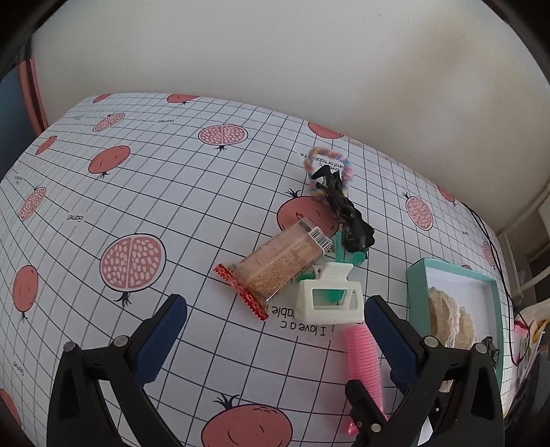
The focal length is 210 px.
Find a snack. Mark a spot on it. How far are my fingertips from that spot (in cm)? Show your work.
Where the fingertips would meet: pixel (273, 291), depth ≈ 13.1 cm
Snack: pixel (289, 253), depth ≈ 16.4 cm
Ahead = object depth - fingertip depth = 16.4 - 13.1 = 3.3 cm
Right of the fingertips ≈ 1.2 cm
Down from the fingertips ≈ -2.1 cm
Distance = √(ahead² + right² + down²) = √(3.3² + 1.2² + (-2.1)²) = 4.1 cm
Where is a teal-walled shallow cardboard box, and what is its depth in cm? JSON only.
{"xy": [422, 273], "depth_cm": 17.6}
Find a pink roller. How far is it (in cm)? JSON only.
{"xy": [363, 362], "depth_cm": 13.2}
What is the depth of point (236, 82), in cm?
33.2
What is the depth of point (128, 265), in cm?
15.6
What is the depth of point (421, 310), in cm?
16.2
